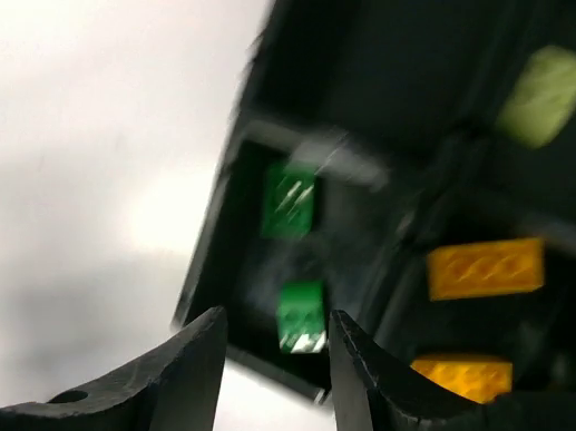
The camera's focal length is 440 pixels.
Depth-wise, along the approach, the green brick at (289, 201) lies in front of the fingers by 14.8 cm.
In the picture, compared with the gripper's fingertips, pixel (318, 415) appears lower.
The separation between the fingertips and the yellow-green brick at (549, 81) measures 22.1 cm.
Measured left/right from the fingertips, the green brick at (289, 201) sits 0.2 cm to the right.
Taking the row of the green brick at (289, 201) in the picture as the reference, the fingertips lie below it.
